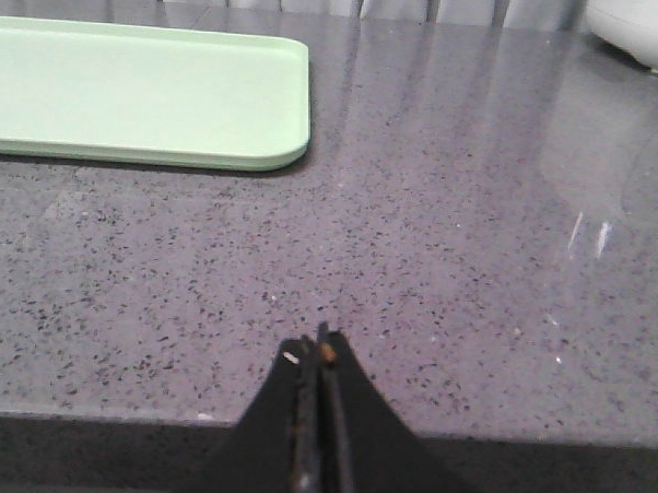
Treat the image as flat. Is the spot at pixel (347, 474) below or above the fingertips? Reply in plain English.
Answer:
The spot at pixel (347, 474) appears below the fingertips in the image.
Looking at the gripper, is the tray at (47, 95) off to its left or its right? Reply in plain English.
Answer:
For the tray, it's left.
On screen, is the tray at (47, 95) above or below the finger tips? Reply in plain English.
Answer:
The tray at (47, 95) appears above the finger tips in the 2D image.
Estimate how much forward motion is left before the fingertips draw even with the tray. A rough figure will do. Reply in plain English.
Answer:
The tray is 11 inches ahead.
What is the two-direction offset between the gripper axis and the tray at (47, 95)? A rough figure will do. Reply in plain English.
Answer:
The gripper should go 7 inches to the left and 1 inch up.
